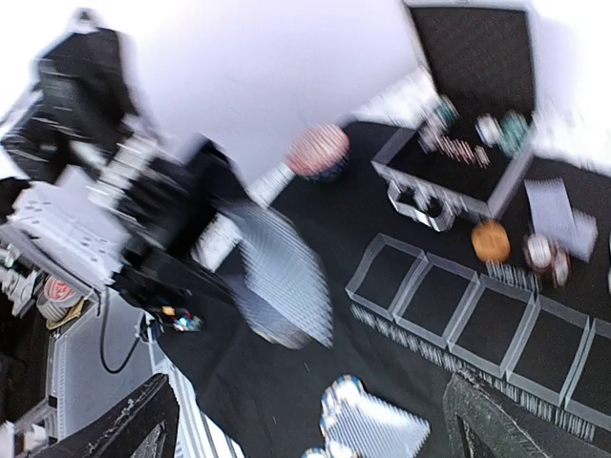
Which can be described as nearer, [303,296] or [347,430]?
[303,296]

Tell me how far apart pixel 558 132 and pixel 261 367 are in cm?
59.2

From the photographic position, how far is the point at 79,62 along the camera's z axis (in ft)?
0.46

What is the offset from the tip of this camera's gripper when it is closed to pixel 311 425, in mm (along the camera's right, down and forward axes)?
(4, 180, 242)

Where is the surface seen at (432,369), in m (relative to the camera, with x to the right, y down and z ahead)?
(0.139, 0.157, 0.319)

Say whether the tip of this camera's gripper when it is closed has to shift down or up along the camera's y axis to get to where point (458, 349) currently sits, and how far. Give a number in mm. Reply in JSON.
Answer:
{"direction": "down", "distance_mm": 84}

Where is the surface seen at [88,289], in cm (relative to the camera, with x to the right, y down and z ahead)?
(-54.9, 15.6, 68.0)

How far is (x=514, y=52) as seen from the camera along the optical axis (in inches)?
13.81

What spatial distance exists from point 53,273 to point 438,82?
0.92m

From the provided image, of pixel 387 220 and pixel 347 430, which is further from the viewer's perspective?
pixel 387 220

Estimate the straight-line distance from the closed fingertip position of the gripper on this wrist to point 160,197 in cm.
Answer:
9.1

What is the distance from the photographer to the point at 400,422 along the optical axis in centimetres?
29.5

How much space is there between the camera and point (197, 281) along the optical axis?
193 millimetres

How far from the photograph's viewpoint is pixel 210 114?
2.017 feet

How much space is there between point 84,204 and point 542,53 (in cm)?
81.3

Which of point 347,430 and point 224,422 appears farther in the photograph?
point 224,422

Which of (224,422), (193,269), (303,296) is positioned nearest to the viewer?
(303,296)

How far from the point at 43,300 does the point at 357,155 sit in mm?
897

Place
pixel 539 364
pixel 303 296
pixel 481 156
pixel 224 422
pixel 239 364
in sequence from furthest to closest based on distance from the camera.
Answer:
pixel 481 156 > pixel 239 364 > pixel 224 422 > pixel 539 364 > pixel 303 296

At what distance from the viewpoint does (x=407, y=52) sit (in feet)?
2.31

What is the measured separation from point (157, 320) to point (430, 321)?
0.47 m

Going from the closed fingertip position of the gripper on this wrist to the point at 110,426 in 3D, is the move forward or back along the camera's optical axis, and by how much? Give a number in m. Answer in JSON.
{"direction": "back", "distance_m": 0.033}

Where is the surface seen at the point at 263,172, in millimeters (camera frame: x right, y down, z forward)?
(-101, -126, 732)

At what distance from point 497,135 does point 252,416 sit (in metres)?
0.55

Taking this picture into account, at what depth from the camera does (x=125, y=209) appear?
0.12 meters

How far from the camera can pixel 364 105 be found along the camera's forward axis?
0.74 m

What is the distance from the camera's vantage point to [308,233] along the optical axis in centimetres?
52.3
